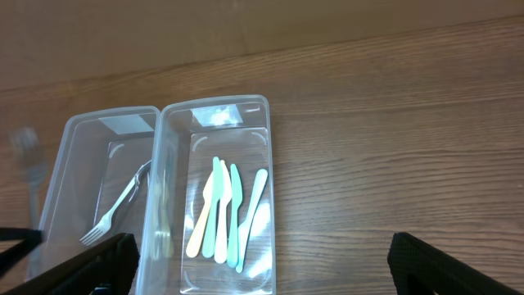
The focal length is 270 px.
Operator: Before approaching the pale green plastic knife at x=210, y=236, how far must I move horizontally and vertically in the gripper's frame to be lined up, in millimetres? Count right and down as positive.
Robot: -87, 256
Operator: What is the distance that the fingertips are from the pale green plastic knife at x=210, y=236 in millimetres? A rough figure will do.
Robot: 386
